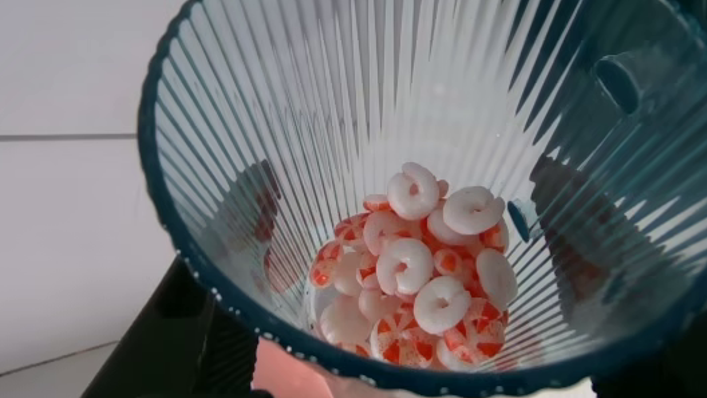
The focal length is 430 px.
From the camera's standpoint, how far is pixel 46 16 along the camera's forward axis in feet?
0.912

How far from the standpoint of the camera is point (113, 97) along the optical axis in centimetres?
33.3

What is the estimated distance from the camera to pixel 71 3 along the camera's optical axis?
10.91 inches

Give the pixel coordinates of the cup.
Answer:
(438,168)

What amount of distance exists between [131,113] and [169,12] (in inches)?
3.72

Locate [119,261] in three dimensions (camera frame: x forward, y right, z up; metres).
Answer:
(0.499, -0.265, -0.071)

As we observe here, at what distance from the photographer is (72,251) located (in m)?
0.449

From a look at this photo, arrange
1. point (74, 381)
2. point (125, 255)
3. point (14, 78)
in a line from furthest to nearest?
point (74, 381)
point (125, 255)
point (14, 78)

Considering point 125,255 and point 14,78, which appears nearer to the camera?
point 14,78

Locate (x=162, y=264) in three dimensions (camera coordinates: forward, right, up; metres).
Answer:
(0.542, -0.235, -0.081)

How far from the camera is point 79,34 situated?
0.291 meters

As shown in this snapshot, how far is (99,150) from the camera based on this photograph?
1.208 ft

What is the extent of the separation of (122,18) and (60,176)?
6.24 inches

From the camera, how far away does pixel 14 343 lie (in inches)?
20.67

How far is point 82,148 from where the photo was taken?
35.8cm

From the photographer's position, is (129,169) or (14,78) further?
(129,169)

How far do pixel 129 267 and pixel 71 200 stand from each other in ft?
0.467

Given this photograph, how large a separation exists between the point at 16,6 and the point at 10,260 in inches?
10.30
